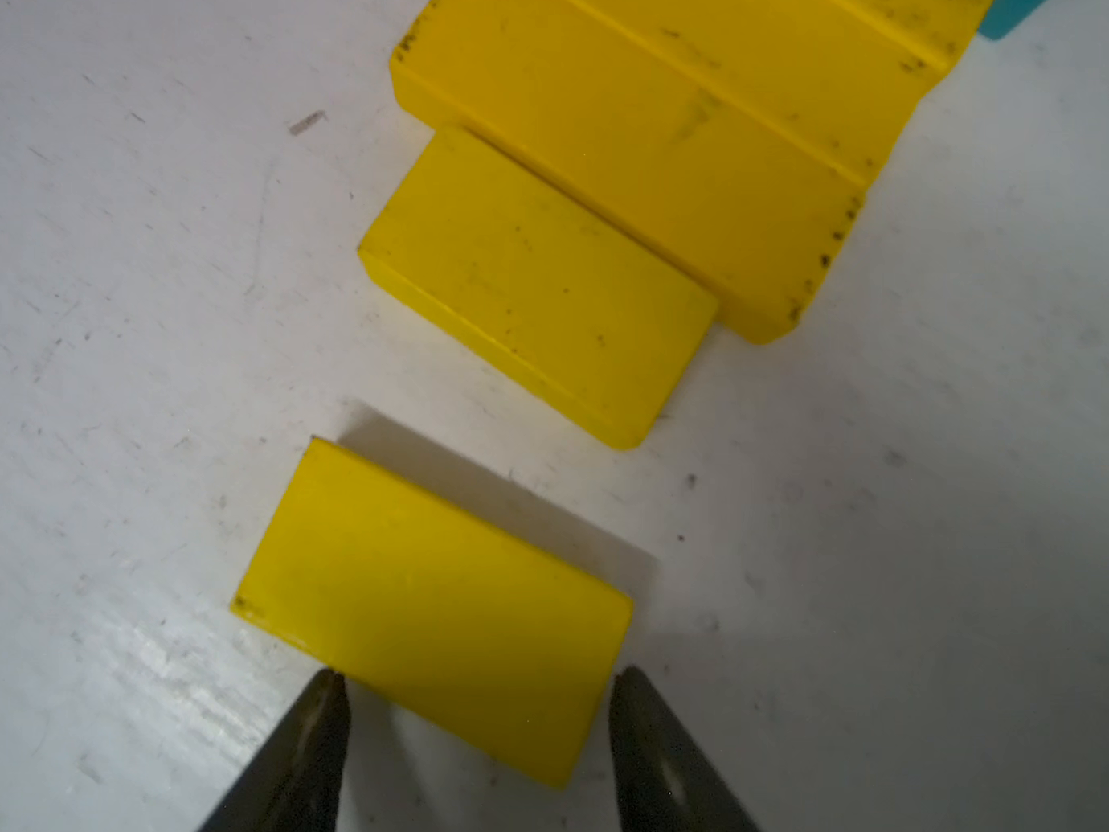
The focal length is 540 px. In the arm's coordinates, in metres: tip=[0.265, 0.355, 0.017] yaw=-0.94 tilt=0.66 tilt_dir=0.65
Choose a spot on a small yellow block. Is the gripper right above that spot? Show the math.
Small yellow block: at (434, 611)
Spot straight below the gripper: (482, 699)
Error right in the image ≈ -0.009 m
Error up in the image ≈ 0.015 m
Image right, in the arm's axes = (cos(yaw), sin(yaw)) = (cos(-0.94), sin(-0.94)) = (0.590, -0.808)
Image up, in the arm's axes = (-sin(yaw), cos(yaw)) = (0.808, 0.590)
Move = error right × image right + error up × image up = -0.009 × (0.590, -0.808) + 0.015 × (0.808, 0.590) = (0.007, 0.016) m
New position = tip + move = (0.265, 0.355) + (0.007, 0.016) = (0.272, 0.371) m
Length of the move = √(0.007² + 0.016²) = 0.017 m
Lined up (within 0.02 m)? 0.017 < 0.02, so yes
